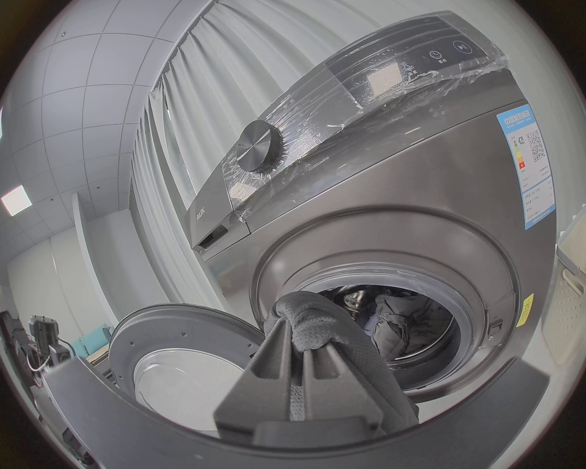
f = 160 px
Which is nearer in depth, the spot at pixel (x=302, y=217) or the spot at pixel (x=304, y=310)?
A: the spot at pixel (x=304, y=310)
B: the spot at pixel (x=302, y=217)
A: the spot at pixel (x=304, y=310)
How far from the camera would you say the spot at pixel (x=370, y=227) is?
A: 26.7 cm
B: 15.1 cm
C: 8.6 cm
D: 4.9 cm
B: 15.1 cm
Using depth, how far is the spot at pixel (x=302, y=217) from the spot at pixel (x=404, y=154)?
A: 17.5 cm
B: 11.8 cm
B: 11.8 cm
Determine whether the spot at pixel (x=224, y=290) or the spot at pixel (x=404, y=154) is closer to the camera.
A: the spot at pixel (x=224, y=290)
B: the spot at pixel (x=404, y=154)
B: the spot at pixel (x=404, y=154)
